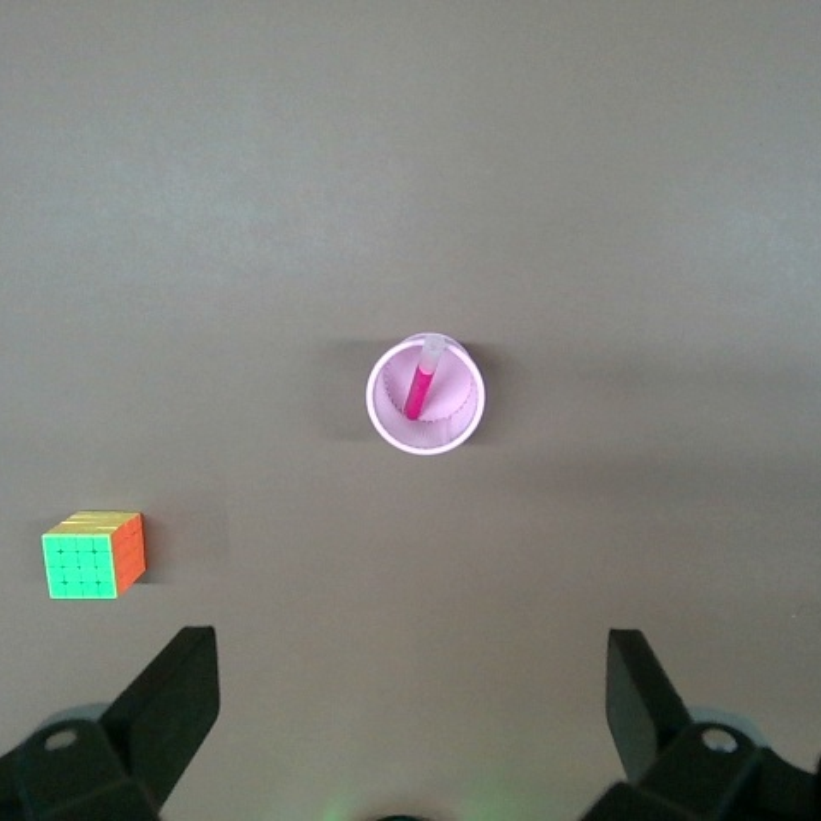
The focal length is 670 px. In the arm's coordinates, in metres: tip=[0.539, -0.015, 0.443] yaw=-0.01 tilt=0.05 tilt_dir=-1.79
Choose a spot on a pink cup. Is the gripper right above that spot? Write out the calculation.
Pink cup: pixel (452, 411)
Spot straight below the gripper: (447, 428)
Gap right in the picture: about 0.003 m
Gap up in the picture: about 0.009 m
Picture right, in the arm's axes = (cos(yaw), sin(yaw)) = (cos(-0.01), sin(-0.01)) = (1.000, -0.010)
Picture up, in the arm's axes = (-sin(yaw), cos(yaw)) = (0.010, 1.000)
Move = gap right * picture right + gap up * picture up = 0.003 * (1.000, -0.010) + 0.009 * (0.010, 1.000) = (0.003, 0.009) m
Goal = tip + move = (0.539, -0.015) + (0.003, 0.009) = (0.542, -0.006) m
Distance to move = sqrt(0.003^2 + 0.009^2) = 0.009 m
Lined up (within 0.02 m)? 0.009 < 0.02, so yes
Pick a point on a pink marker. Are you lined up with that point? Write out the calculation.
Pink marker: pixel (433, 342)
Spot straight below the gripper: (447, 428)
Gap right in the picture: about -0.008 m
Gap up in the picture: about 0.073 m
Picture right, in the arm's axes = (cos(yaw), sin(yaw)) = (cos(-0.01), sin(-0.01)) = (1.000, -0.010)
Picture up, in the arm's axes = (-sin(yaw), cos(yaw)) = (0.010, 1.000)
Move = gap right * picture right + gap up * picture up = -0.008 * (1.000, -0.010) + 0.073 * (0.010, 1.000) = (-0.007, 0.073) m
Goal = tip + move = (0.539, -0.015) + (-0.007, 0.073) = (0.532, 0.058) m
Distance to move = sqrt((-0.007)^2 + 0.073^2) = 0.073 m
Lined up (within 0.02 m)? 0.073 >= 0.02, so no
